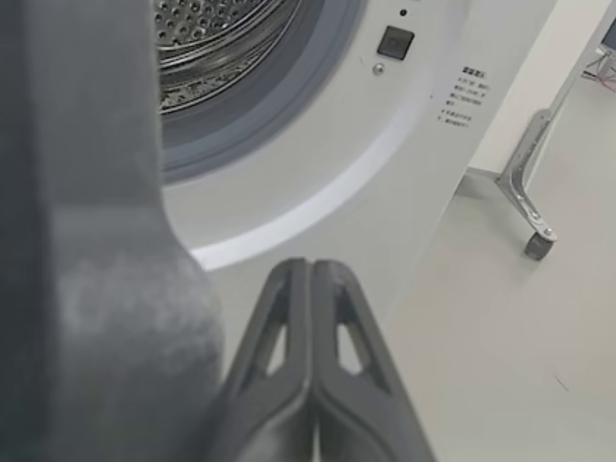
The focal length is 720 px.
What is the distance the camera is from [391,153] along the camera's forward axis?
1.719ft

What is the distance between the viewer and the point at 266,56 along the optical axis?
19.91 inches

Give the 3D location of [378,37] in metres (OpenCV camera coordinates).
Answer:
(0.048, -0.131, 0.484)

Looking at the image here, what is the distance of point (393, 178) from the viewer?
53.8 cm

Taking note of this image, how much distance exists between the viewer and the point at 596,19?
49.09 inches

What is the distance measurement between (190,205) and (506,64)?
24.7 centimetres

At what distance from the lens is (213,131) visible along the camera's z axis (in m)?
0.513

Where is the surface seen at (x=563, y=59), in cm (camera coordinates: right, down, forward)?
(45.9, -30.8, 128.8)

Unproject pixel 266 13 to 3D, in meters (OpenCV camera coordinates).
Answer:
(-0.028, -0.152, 0.499)

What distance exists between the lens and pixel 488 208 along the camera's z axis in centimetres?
145.3

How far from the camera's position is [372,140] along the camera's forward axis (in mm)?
531

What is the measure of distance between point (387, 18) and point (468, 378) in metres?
0.635

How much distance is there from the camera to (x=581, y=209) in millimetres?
1617

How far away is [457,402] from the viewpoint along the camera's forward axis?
946 mm
